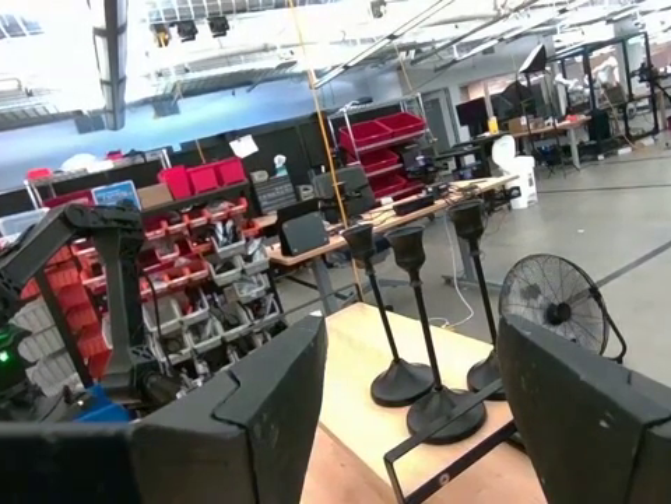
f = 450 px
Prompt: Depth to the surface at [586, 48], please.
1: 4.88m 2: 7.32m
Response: 1: 4.88m

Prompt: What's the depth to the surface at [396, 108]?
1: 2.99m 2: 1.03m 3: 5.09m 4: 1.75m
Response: 3: 5.09m

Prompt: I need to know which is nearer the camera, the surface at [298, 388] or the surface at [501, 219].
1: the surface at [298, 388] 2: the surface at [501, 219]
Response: 1: the surface at [298, 388]

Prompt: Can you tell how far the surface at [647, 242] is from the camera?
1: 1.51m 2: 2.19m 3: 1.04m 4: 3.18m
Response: 4: 3.18m

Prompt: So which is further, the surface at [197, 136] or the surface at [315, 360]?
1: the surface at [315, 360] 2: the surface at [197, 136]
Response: 2: the surface at [197, 136]

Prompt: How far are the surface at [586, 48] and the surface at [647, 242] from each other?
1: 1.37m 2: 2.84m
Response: 2: 2.84m

